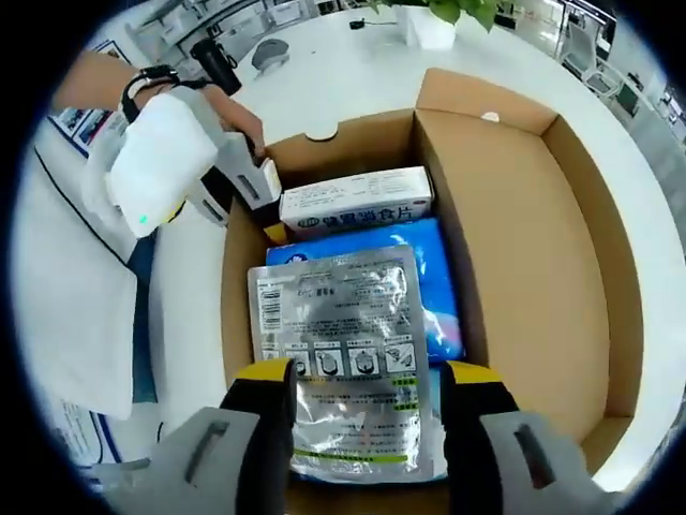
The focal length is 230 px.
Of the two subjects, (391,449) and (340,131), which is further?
(340,131)

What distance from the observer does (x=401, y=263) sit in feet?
0.449

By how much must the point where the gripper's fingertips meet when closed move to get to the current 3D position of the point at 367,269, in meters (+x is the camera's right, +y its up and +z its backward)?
(-0.007, 0.050, -0.012)

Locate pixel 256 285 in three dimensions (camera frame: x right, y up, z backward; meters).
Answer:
(-0.074, -0.017, -0.151)

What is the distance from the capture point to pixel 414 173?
153mm

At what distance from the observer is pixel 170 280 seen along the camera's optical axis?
0.257m

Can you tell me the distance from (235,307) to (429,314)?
0.130 m

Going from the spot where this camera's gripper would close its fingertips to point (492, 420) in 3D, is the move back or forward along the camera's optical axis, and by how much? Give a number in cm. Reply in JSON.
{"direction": "back", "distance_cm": 7.4}

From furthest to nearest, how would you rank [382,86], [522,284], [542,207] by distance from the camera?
[382,86], [542,207], [522,284]

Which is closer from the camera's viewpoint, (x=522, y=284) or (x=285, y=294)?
(x=522, y=284)

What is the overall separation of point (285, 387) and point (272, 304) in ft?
0.252

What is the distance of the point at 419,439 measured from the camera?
4.16 inches

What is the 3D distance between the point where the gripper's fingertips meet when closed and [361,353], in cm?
1.0

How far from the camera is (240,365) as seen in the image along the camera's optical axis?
0.130 metres

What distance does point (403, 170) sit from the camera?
0.512ft

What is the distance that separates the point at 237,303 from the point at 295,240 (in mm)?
80

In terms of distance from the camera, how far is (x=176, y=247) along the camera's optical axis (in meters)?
0.274

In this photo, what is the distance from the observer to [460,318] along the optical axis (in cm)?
12.6

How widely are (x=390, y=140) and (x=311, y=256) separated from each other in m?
0.115

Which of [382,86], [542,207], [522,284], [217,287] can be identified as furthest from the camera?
[382,86]

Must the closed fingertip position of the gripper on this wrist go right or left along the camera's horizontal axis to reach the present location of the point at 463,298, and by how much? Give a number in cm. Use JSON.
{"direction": "right", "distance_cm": 4.9}

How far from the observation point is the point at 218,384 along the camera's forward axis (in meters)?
0.190

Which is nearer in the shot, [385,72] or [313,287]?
[313,287]

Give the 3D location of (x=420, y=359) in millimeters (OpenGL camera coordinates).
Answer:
(35, -57, -120)

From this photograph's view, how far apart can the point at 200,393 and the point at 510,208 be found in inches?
14.11

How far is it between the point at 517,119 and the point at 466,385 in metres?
0.224

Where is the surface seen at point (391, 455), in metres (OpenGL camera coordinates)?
(0.020, -0.123, -0.104)
